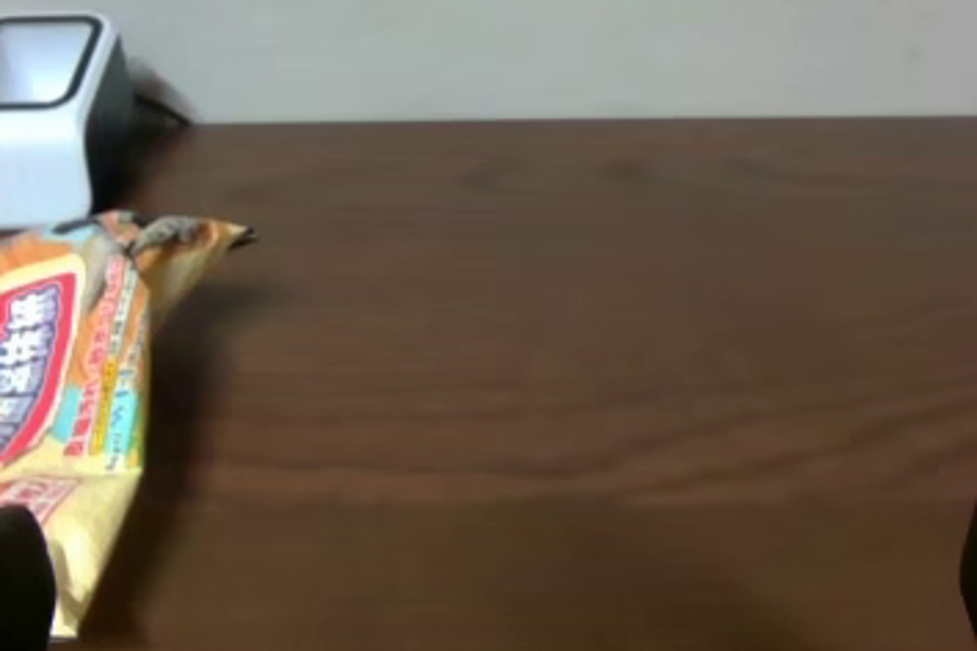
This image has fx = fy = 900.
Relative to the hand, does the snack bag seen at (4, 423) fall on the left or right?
Confirmed: left.

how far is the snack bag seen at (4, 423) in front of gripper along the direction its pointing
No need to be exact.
Around 18 cm forward.

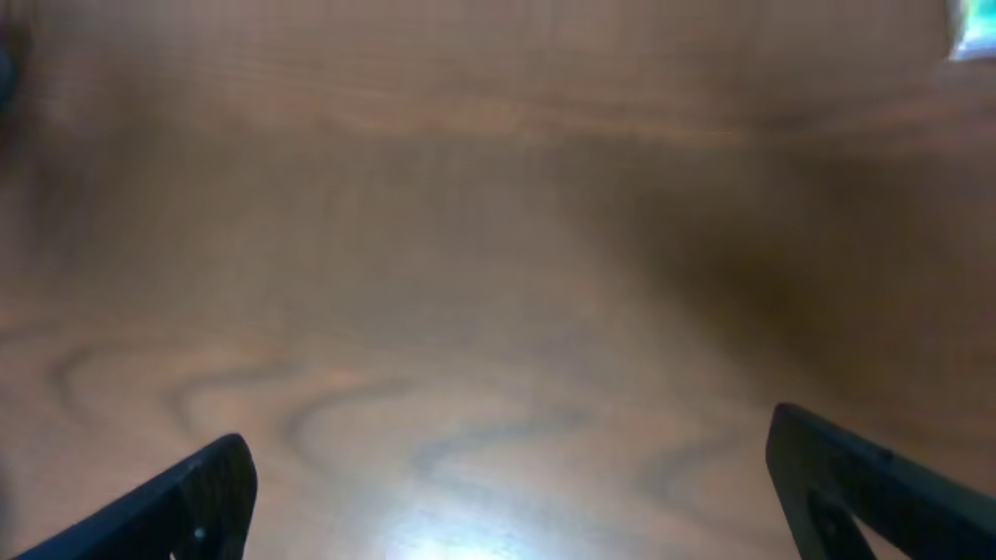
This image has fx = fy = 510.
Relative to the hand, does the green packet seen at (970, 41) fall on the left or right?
Confirmed: right.

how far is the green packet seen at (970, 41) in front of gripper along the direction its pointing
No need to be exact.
Around 26 cm forward.

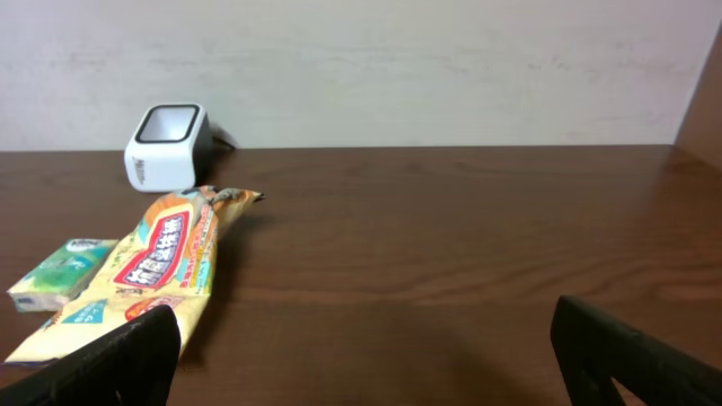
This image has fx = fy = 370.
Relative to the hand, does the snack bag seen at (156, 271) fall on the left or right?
Confirmed: left.

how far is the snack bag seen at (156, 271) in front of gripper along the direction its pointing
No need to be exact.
Around 18 cm forward.

